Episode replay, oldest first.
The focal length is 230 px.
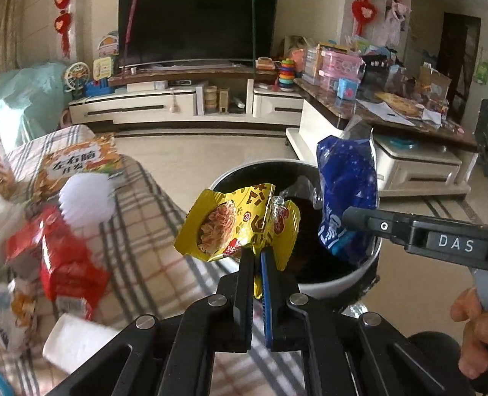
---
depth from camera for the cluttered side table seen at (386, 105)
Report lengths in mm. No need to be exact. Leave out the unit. 854
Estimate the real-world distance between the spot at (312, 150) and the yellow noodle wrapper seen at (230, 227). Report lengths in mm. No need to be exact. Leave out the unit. 1197
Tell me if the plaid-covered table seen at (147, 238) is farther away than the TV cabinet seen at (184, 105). no
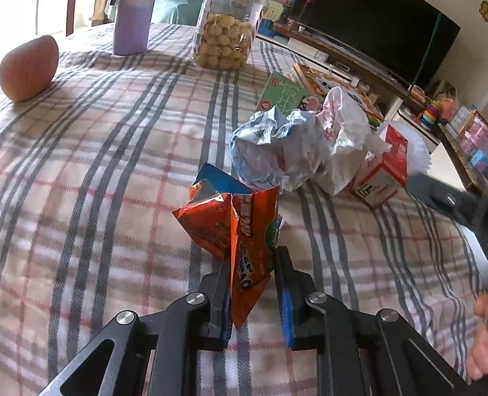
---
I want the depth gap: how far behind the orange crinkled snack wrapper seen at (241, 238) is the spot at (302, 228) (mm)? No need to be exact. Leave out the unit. 72
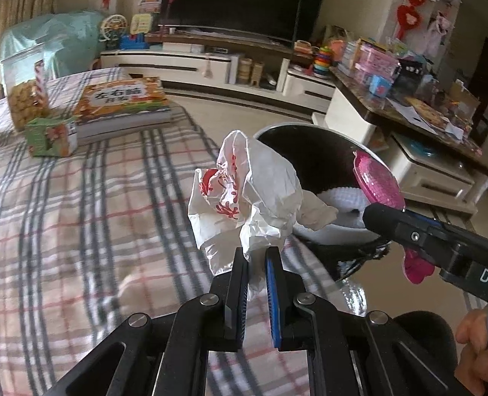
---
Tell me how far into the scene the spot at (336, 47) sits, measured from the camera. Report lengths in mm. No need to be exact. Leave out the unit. 1250
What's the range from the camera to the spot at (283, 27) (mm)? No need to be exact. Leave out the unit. 1300
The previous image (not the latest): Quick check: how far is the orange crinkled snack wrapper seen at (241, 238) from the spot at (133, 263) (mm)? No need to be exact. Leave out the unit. 69
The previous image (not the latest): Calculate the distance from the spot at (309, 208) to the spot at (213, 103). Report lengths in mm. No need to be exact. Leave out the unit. 159
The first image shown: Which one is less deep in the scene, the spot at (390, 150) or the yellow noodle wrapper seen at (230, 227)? yellow noodle wrapper seen at (230, 227)
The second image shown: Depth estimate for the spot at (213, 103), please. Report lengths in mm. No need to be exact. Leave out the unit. 247
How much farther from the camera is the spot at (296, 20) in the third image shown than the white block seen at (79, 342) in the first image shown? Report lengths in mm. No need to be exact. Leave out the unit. 1118
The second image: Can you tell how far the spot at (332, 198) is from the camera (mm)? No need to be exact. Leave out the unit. 193
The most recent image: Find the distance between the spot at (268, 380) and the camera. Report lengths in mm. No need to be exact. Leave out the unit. 123
